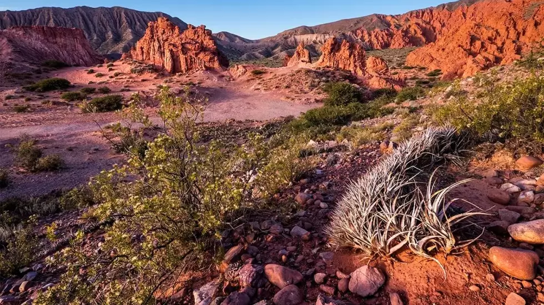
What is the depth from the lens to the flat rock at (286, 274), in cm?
224.6
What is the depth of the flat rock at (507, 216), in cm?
254.3
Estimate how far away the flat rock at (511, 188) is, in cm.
318.8
